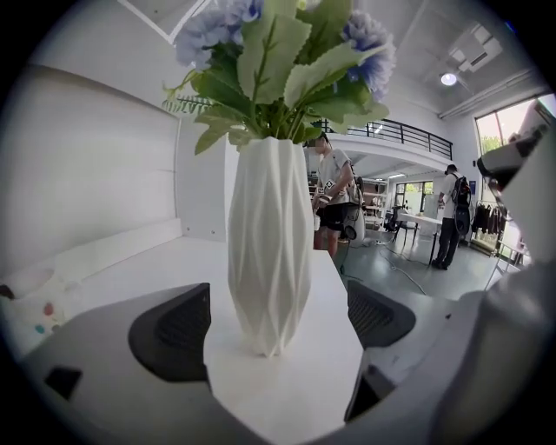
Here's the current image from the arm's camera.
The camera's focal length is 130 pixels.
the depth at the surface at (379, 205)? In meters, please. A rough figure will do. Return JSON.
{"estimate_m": 3.9}
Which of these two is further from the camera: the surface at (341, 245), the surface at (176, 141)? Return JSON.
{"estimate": "surface at (341, 245)"}
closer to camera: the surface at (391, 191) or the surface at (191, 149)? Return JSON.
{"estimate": "surface at (191, 149)"}
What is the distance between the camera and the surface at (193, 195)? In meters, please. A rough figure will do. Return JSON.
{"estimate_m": 0.5}
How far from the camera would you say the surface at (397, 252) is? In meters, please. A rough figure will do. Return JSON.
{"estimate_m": 2.3}
